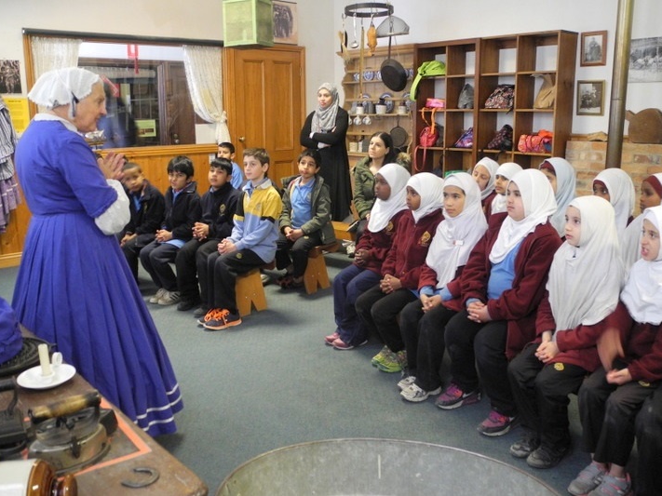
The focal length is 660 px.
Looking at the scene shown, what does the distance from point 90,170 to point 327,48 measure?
617 cm

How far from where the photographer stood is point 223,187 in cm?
466

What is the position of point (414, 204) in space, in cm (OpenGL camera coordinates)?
(44, 23, -346)

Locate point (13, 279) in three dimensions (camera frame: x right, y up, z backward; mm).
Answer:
(-2637, -263, -5466)

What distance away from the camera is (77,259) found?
7.75 ft

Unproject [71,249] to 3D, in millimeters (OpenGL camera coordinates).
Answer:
(-929, -7, -2357)

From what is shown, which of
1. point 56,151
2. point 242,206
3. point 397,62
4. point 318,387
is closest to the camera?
point 56,151

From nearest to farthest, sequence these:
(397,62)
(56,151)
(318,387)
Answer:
(56,151), (318,387), (397,62)

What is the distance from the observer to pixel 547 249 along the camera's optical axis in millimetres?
2723

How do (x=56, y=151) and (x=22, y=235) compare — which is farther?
(x=22, y=235)

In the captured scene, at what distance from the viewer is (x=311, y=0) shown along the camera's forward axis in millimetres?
7790

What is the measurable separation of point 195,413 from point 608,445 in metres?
1.75

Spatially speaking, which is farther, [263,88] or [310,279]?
[263,88]

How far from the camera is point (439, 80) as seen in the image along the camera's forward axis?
23.0ft

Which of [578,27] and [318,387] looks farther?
[578,27]

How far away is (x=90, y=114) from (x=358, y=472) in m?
1.93

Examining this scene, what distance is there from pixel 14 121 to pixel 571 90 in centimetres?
493

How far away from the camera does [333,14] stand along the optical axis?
315 inches

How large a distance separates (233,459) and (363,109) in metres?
5.59

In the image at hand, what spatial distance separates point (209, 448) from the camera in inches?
108

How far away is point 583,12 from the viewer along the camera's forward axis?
5.82 metres

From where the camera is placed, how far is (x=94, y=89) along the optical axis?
94.7 inches

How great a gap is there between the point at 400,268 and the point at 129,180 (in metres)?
2.36
